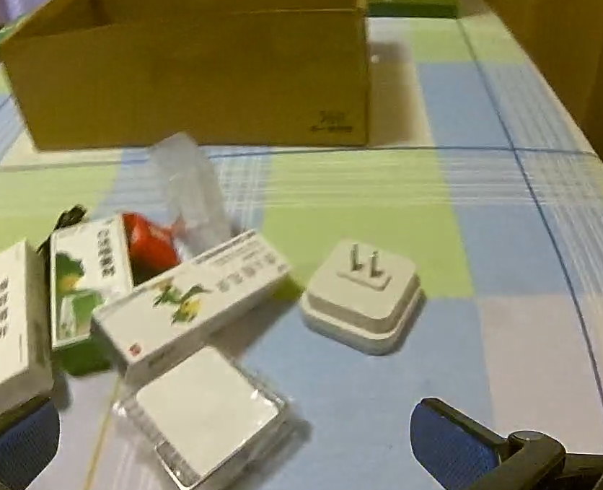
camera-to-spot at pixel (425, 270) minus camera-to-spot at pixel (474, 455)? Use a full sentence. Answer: The additional distance from the camera to the spot at pixel (425, 270), beyond the spot at pixel (474, 455), is 10.6 inches.
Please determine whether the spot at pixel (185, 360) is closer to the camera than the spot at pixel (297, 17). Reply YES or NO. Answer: YES
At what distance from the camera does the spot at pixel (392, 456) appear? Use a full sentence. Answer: The depth of the spot at pixel (392, 456) is 10.7 inches.
